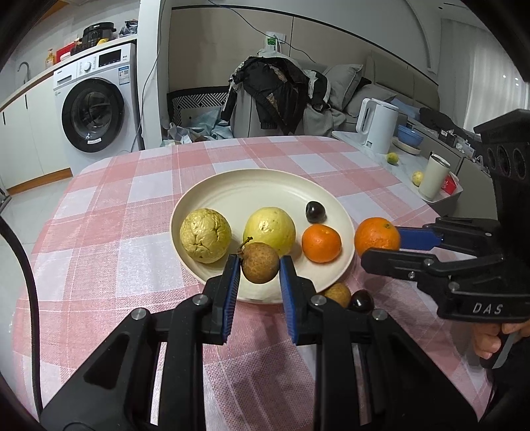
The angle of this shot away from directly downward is 49 degrees.
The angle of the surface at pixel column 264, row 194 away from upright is 83 degrees.
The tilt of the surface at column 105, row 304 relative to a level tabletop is 0 degrees.
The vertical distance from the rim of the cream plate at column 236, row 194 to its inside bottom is 0.02 meters.
